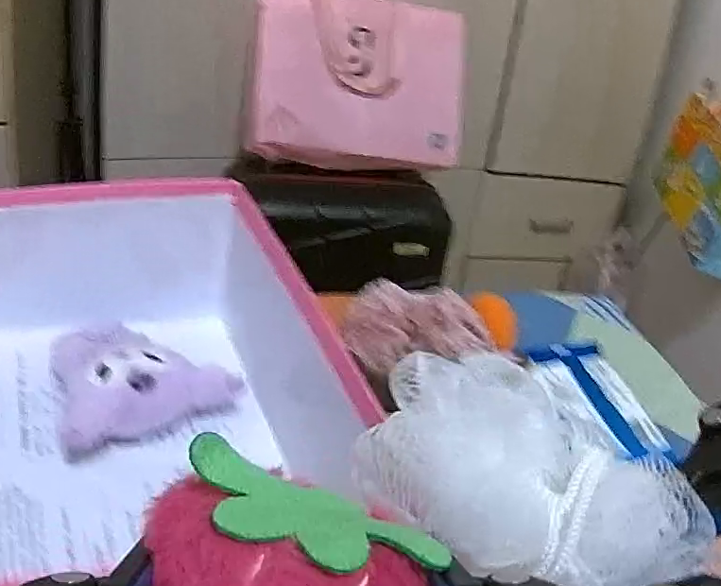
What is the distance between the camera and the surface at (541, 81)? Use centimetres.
Estimated at 123.6 centimetres.
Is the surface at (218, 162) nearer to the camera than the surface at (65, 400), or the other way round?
The surface at (65, 400) sits closer.
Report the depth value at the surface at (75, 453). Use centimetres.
That's 36.1 centimetres.
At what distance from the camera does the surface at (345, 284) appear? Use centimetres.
It's 107.4 centimetres away.
